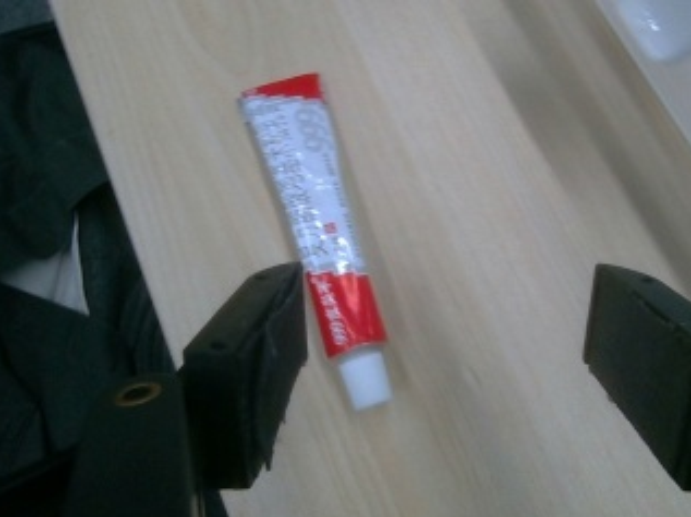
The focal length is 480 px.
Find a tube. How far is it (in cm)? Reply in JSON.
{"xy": [312, 234], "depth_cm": 16.1}
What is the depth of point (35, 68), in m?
0.274
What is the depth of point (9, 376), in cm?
23.0
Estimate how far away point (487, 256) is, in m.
0.179
